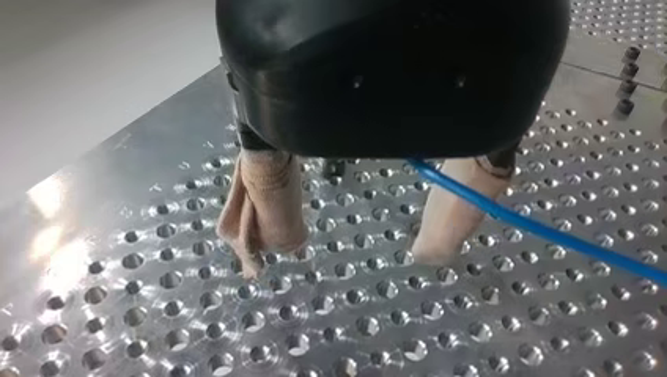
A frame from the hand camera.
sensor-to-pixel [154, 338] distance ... 180 millimetres.
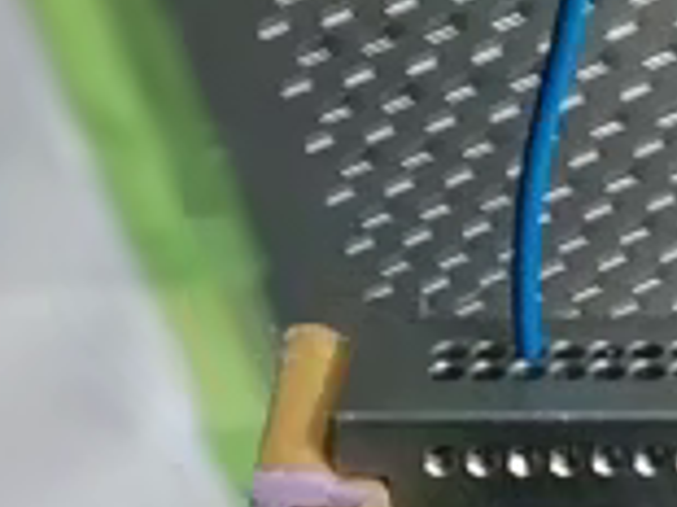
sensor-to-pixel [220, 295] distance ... 458 millimetres.
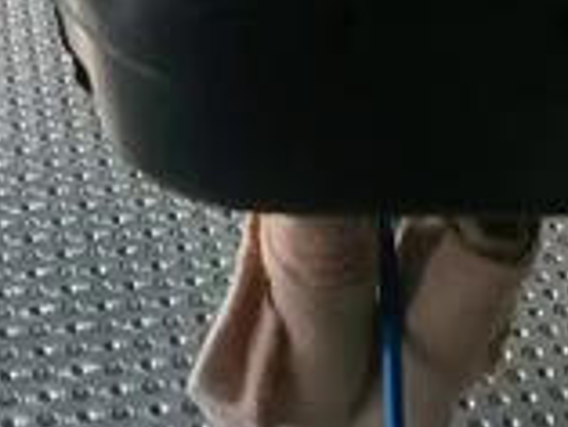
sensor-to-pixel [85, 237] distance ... 530 millimetres.
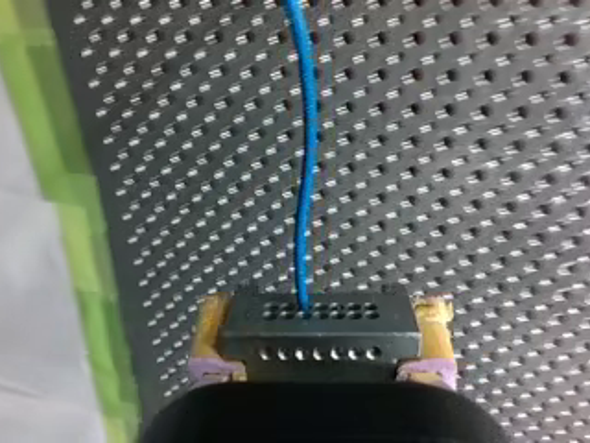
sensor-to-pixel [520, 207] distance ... 339 millimetres.
